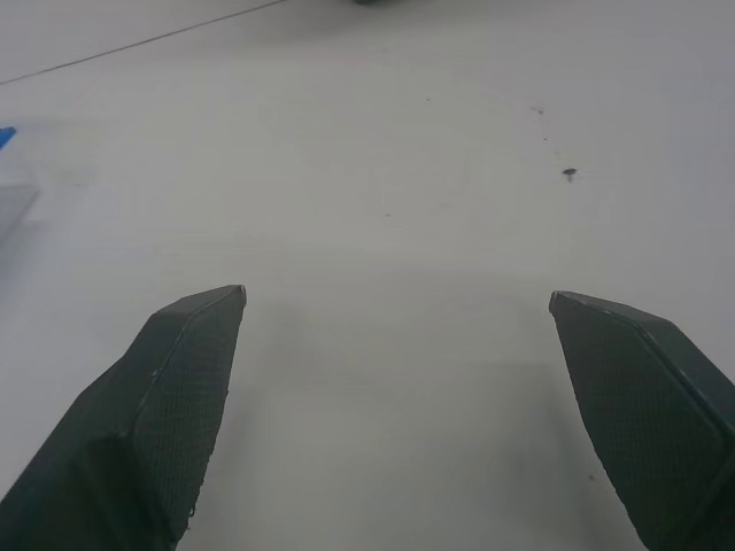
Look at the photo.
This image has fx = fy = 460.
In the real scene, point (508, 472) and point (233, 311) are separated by 0.067 meters, point to point.
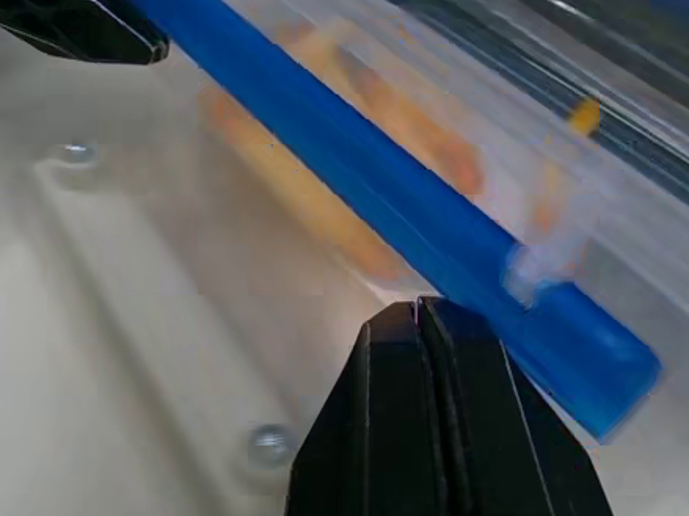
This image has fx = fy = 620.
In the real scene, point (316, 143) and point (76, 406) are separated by 0.097 meters, point to point.
